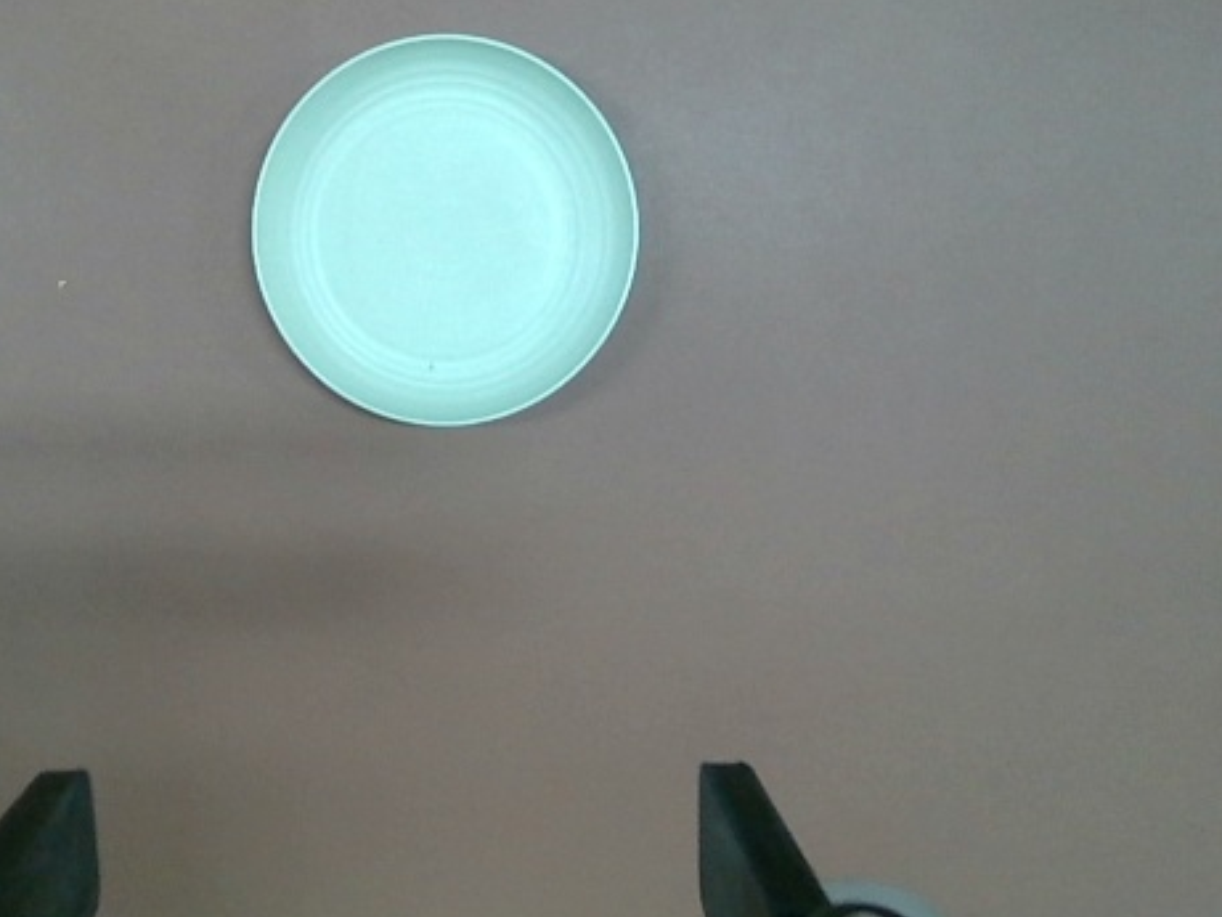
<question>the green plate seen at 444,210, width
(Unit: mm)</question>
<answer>roughly 226 millimetres</answer>
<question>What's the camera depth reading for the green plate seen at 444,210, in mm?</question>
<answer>roughly 613 millimetres</answer>
